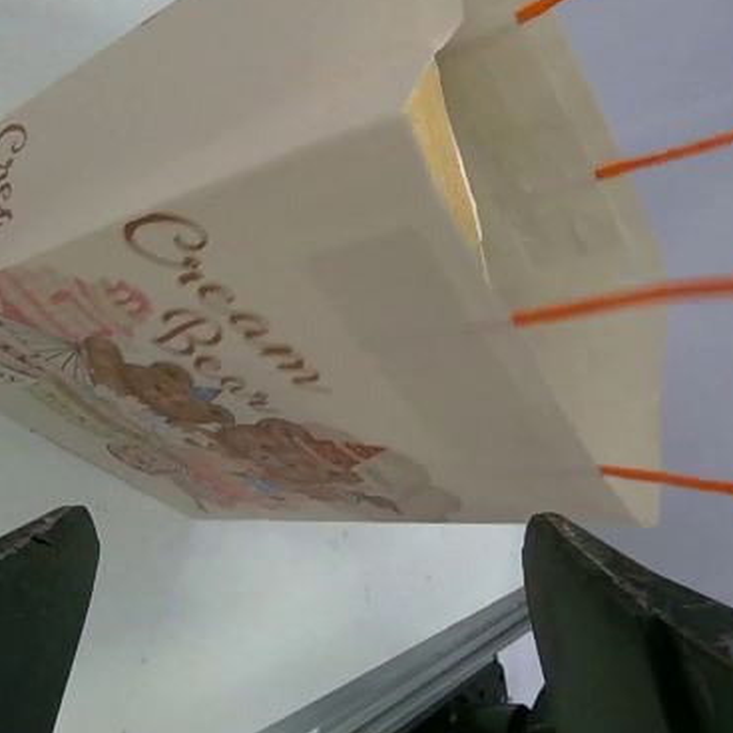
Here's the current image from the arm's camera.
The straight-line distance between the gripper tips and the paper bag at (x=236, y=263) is 10.8 centimetres.
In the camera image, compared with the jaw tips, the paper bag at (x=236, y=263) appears higher.
